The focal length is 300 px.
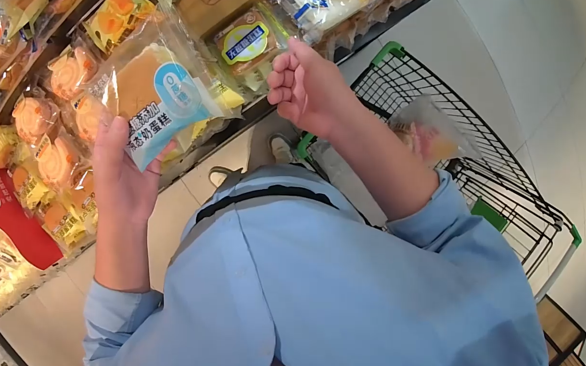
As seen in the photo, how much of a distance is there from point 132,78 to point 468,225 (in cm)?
39.9

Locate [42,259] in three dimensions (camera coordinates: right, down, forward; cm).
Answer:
(-43.7, 15.1, 37.6)

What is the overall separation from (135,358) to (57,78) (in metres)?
0.40

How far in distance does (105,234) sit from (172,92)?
18.1 centimetres

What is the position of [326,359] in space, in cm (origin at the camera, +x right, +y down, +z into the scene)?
(2.9, 12.8, 18.7)

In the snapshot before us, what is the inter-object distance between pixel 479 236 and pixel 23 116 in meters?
0.68

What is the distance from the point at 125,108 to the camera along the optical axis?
24.3 centimetres

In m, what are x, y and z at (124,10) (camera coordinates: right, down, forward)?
(-0.214, -0.227, 0.293)

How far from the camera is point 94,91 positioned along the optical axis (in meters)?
0.23

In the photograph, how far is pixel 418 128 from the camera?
83.0cm

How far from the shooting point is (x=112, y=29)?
11.93 inches

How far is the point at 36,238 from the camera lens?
0.39m

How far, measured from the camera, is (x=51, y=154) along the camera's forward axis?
1.134ft

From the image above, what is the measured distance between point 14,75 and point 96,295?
1.119 feet

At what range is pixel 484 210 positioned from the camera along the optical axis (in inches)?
33.38

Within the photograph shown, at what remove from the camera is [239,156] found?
1431 mm

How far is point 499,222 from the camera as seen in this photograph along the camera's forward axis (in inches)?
30.87
